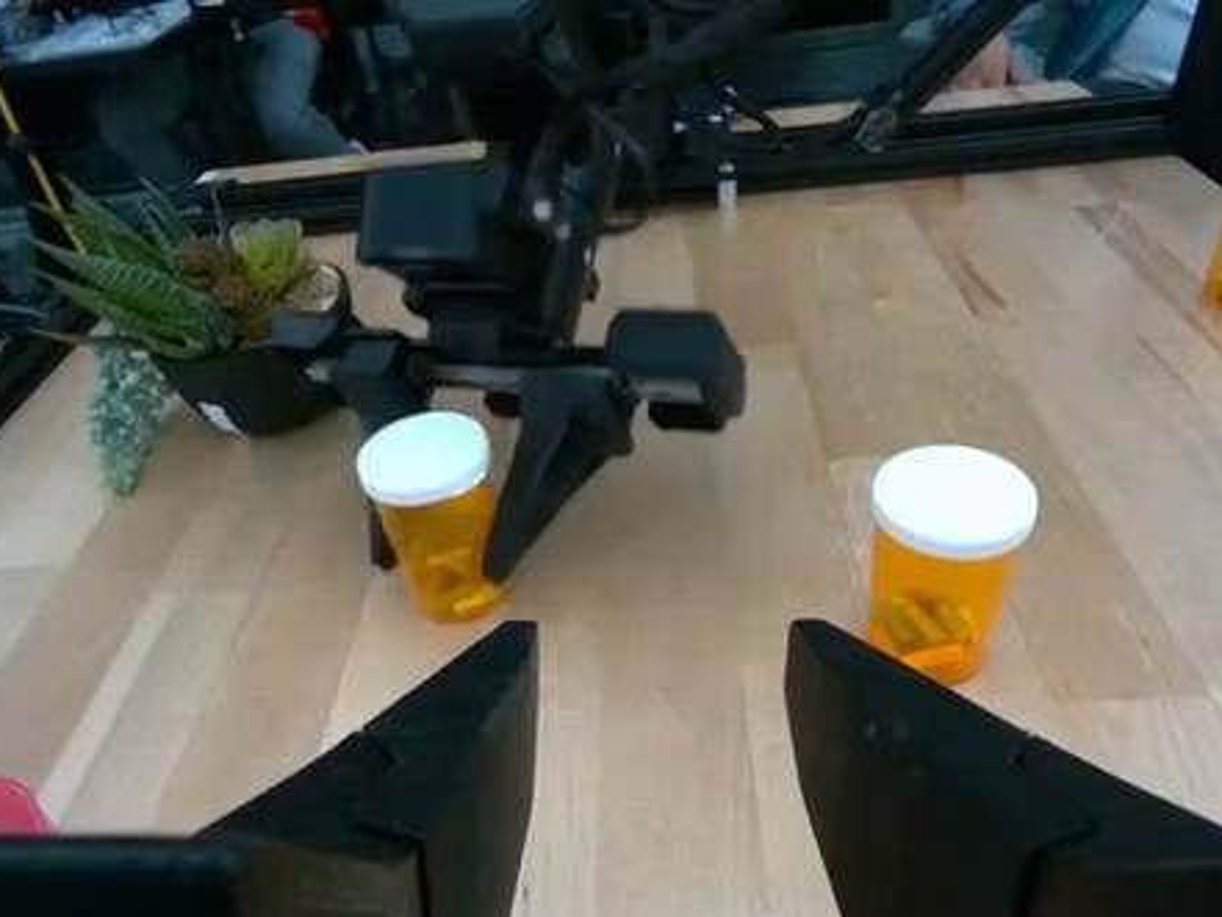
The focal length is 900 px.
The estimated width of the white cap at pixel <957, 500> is 4.4 cm.
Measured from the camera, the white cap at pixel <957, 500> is 25.6 cm away.
